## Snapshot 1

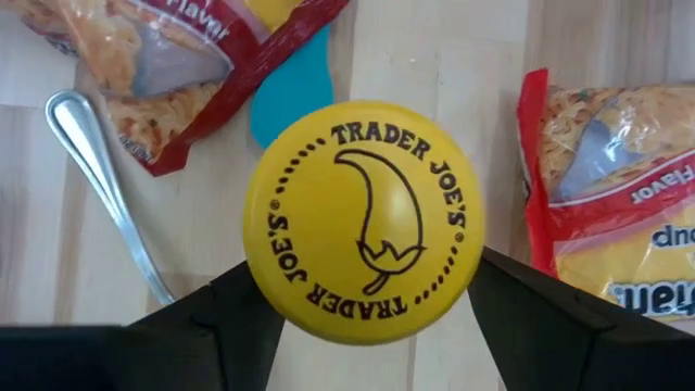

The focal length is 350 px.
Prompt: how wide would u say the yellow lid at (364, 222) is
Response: 50 mm

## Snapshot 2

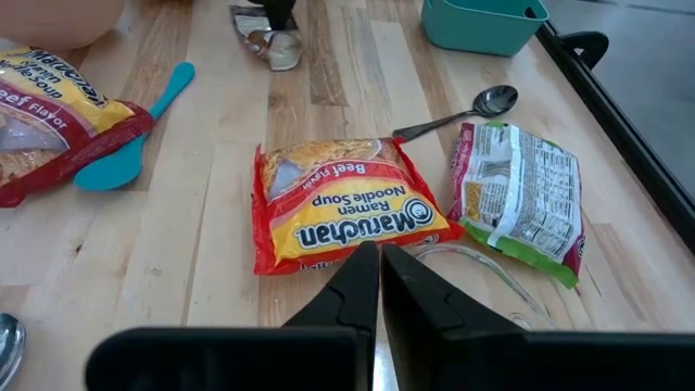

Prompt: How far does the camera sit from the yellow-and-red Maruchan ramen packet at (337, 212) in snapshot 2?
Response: 240 mm

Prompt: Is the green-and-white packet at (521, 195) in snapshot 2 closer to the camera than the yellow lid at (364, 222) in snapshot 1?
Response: nope

